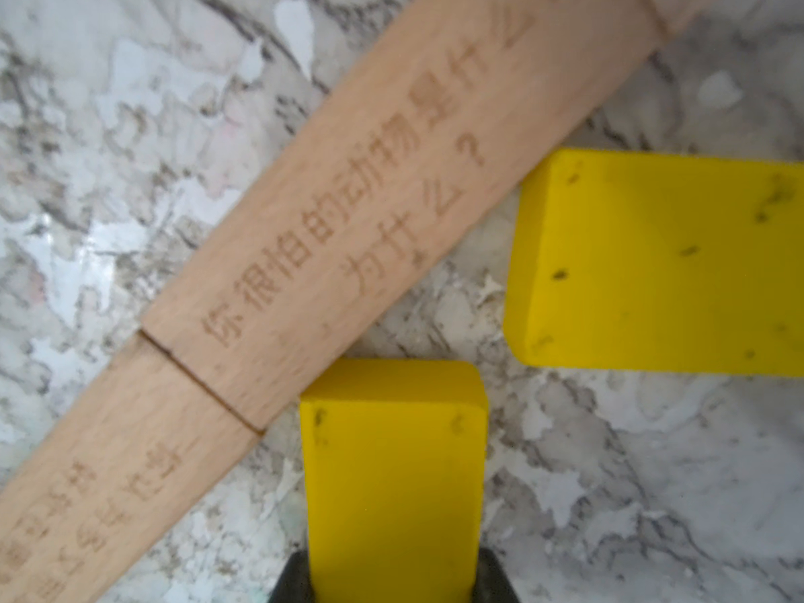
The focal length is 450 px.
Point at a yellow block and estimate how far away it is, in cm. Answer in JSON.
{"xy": [683, 263], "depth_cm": 6.6}
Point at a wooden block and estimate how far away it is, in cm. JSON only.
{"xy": [145, 441], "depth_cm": 7.2}
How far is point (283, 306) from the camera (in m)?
0.067
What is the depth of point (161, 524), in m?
0.078
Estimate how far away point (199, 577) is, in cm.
10.0
